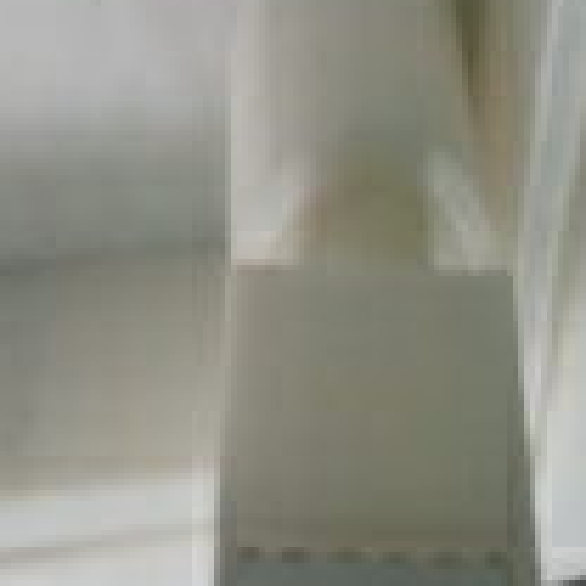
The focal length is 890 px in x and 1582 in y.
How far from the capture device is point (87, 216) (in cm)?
13.8

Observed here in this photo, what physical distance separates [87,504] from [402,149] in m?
0.054

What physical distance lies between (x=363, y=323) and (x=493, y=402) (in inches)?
0.49

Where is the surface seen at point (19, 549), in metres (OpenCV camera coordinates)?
(-0.039, 0.021, 0.128)

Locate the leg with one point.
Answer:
(374, 470)

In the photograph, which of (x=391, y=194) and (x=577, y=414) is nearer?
(x=391, y=194)

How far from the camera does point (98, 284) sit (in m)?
0.139

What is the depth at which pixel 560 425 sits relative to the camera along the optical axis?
127mm

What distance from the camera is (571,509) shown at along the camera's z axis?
0.136m

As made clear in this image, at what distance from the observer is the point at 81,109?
0.129 m

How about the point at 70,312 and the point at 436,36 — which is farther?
the point at 70,312

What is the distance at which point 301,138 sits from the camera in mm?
104

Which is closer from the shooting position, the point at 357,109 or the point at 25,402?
the point at 357,109

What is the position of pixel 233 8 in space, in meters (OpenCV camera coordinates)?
(-0.008, -0.022, 0.123)

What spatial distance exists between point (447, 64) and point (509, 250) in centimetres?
1.6

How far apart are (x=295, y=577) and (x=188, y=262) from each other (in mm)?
68

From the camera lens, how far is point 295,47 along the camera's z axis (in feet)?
0.357

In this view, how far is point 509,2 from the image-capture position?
4.29 inches
